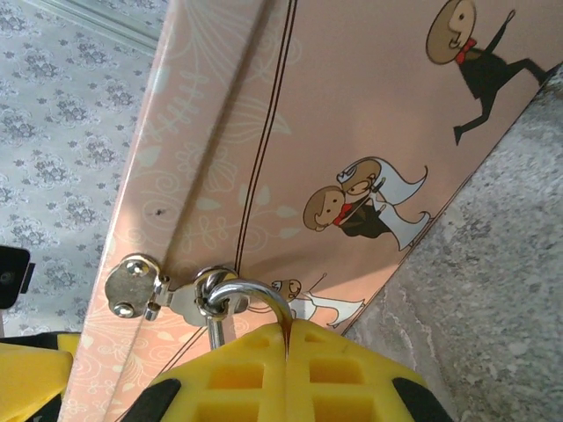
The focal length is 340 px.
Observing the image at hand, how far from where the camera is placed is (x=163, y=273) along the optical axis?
0.288 ft

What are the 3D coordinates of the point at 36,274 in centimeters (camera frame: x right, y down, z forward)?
(-42.0, 10.8, 58.1)

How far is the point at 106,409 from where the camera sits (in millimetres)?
116

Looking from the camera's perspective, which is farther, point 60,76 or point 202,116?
point 60,76

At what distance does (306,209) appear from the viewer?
0.288 feet

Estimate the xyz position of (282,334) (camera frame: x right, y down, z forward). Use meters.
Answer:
(0.000, 0.030, 0.083)

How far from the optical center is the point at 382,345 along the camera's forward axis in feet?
0.357

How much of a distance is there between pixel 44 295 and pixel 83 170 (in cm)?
22.8

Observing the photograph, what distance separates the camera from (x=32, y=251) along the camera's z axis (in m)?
0.581

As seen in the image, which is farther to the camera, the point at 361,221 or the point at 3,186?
the point at 3,186

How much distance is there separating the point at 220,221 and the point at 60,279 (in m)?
0.644

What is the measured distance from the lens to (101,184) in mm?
631

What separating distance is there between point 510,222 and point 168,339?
99 mm

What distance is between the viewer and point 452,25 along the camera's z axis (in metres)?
0.069

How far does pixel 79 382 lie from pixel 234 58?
0.109 meters

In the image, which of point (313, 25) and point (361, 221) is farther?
point (361, 221)

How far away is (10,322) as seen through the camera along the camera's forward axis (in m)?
0.562

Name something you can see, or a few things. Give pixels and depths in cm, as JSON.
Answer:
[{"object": "padlock", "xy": [258, 287], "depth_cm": 8.8}, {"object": "hasp", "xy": [141, 291], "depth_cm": 8.7}]
